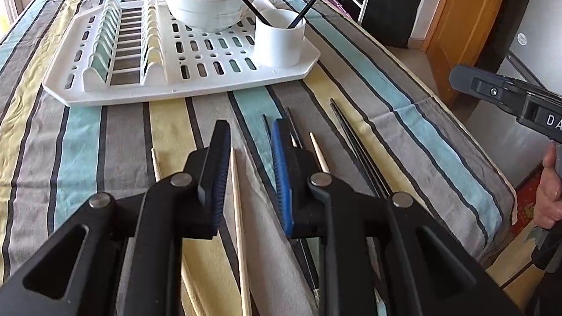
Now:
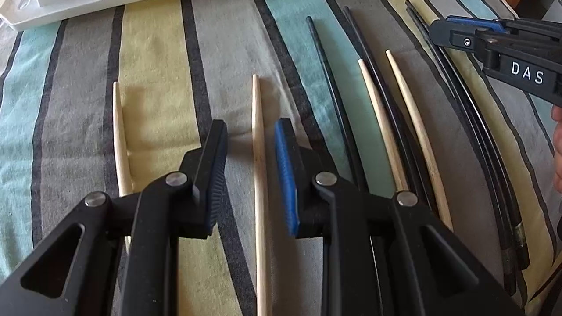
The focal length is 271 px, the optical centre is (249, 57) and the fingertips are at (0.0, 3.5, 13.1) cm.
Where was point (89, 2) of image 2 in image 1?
[125, 97]
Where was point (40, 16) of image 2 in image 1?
[88, 100]
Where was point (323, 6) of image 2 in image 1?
[273, 107]
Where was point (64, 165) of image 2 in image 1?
[122, 193]
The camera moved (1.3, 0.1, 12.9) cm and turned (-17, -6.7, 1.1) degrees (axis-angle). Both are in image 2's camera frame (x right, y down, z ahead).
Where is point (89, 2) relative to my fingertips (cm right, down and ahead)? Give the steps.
Same point in image 1: (125, 97)
Lens distortion: too large to triangulate
Depth ≈ 16.9 cm
Right of the camera ≈ -11.6 cm
Down from the camera ≈ -4.0 cm
From the fingertips = (right, down, depth) - fingertips = (-11.6, -4.0, 16.9) - (0.0, 3.5, 13.1) = (-11.6, -7.5, 3.8) cm
Between the fingers? no
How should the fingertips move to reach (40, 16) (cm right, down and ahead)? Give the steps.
Same point in image 1: (88, 100)
Lens distortion: too large to triangulate
Depth ≈ 16.0 cm
Right of the camera ≈ -16.0 cm
Down from the camera ≈ -3.2 cm
From the fingertips = (right, down, depth) - fingertips = (-16.0, -3.2, 16.0) - (0.0, 3.5, 13.1) = (-16.0, -6.7, 2.9) cm
Between the fingers? no
